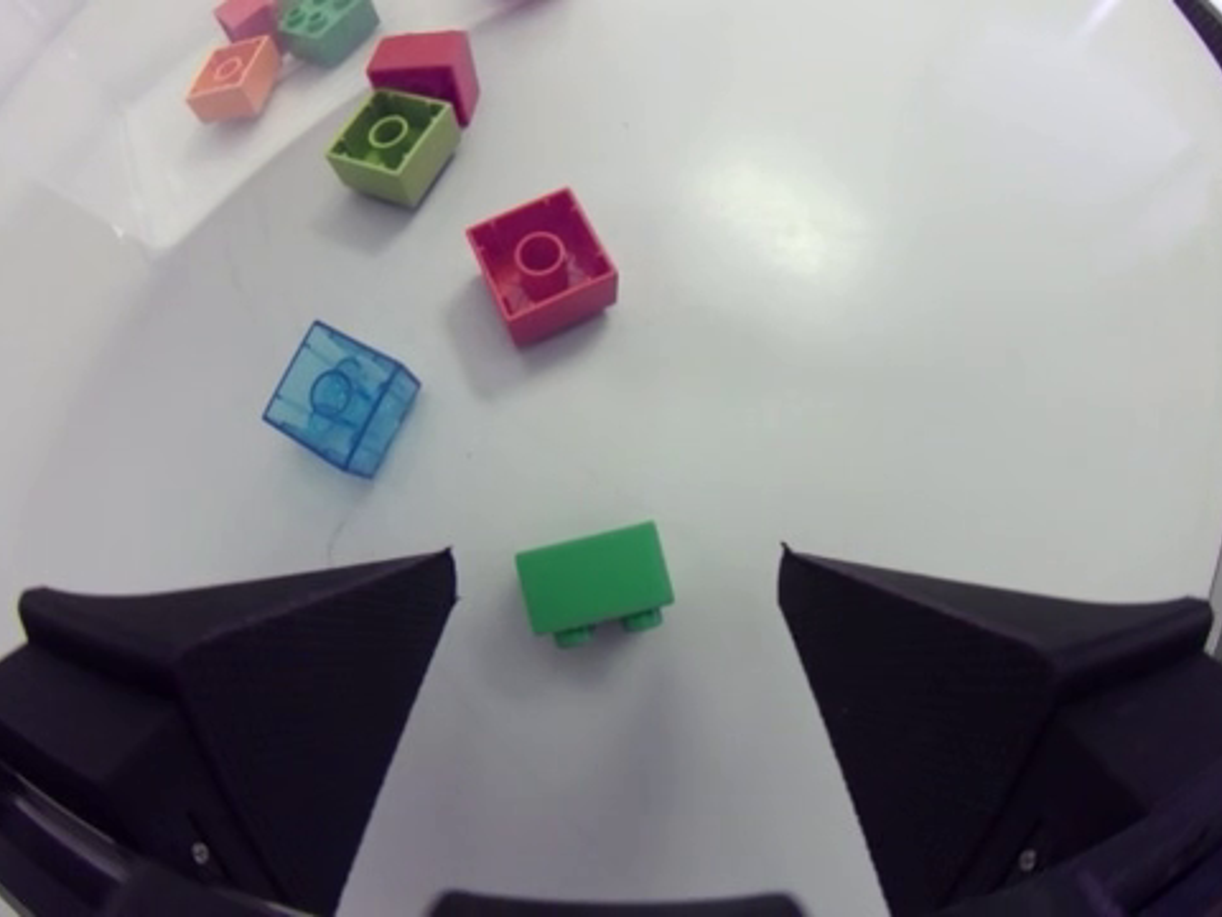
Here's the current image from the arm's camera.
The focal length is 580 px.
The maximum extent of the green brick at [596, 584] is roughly 3.1 cm.
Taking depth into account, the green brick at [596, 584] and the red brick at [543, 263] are 8.9 cm apart.
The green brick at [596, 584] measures 1.9 cm across.
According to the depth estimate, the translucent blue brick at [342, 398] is 14.0 cm from the camera.
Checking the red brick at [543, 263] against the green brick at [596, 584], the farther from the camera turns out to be the red brick.
